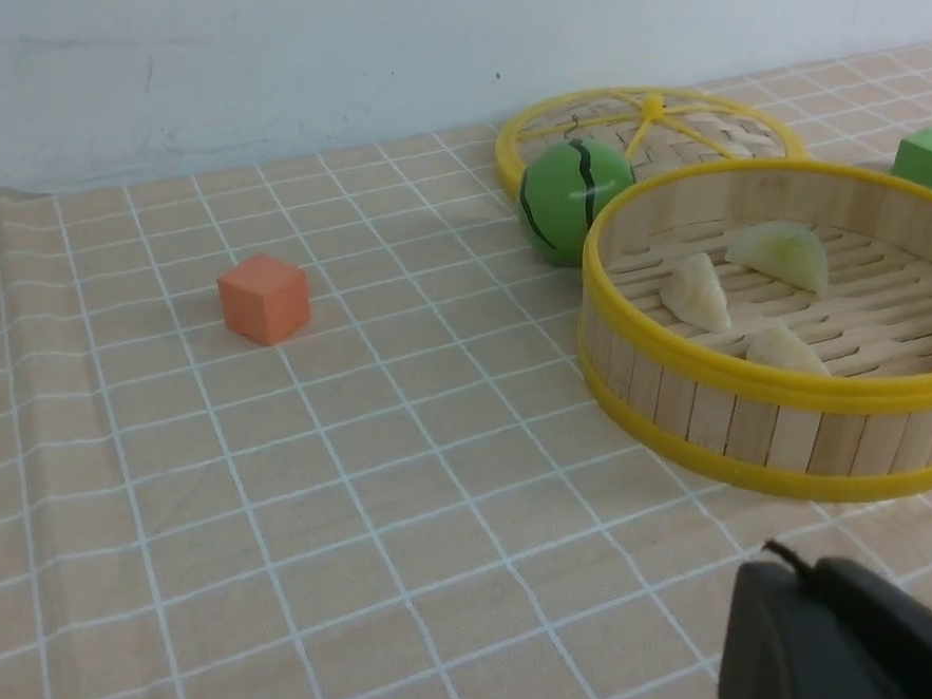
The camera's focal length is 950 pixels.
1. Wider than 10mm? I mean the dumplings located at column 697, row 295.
Yes
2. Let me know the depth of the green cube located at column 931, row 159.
623mm
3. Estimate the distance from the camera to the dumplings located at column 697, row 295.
502mm
